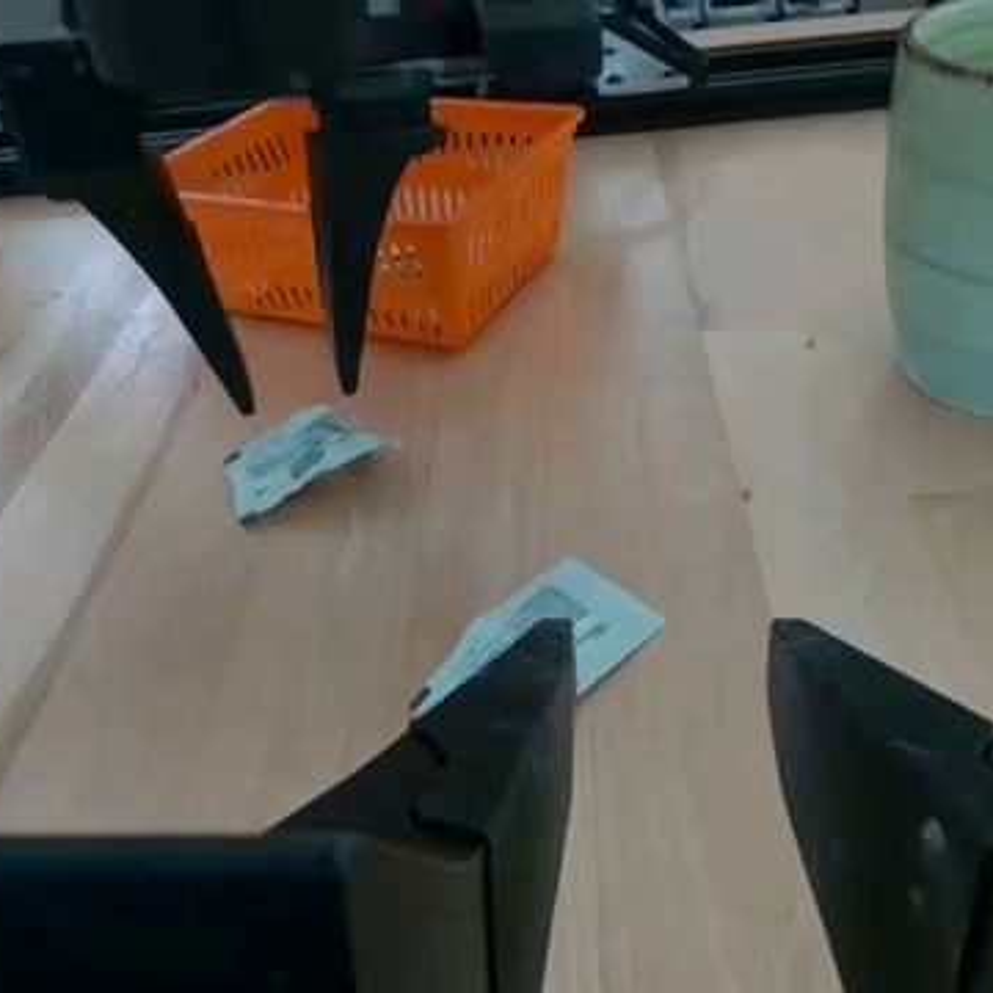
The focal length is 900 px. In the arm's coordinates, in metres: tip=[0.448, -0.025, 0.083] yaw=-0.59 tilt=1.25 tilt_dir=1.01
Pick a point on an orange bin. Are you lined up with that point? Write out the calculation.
Orange bin: pixel (470, 244)
Going straight down, the gripper lands at: (683, 968)
Offset right in the picture: about -0.053 m
Offset up in the picture: about 0.222 m
Picture right, in the arm's axes = (cos(yaw), sin(yaw)) = (cos(-0.59), sin(-0.59)) = (0.831, -0.556)
Picture up, in the arm's axes = (-sin(yaw), cos(yaw)) = (0.556, 0.831)
Move = offset right * picture right + offset up * picture up = -0.053 * (0.831, -0.556) + 0.222 * (0.556, 0.831) = (0.079, 0.214) m
New position = tip + move = (0.448, -0.025) + (0.079, 0.214) = (0.527, 0.189) m
Distance to move = sqrt(0.079^2 + 0.214^2) = 0.228 m
Lined up (within 0.02 m)? 0.228 >= 0.02, so no
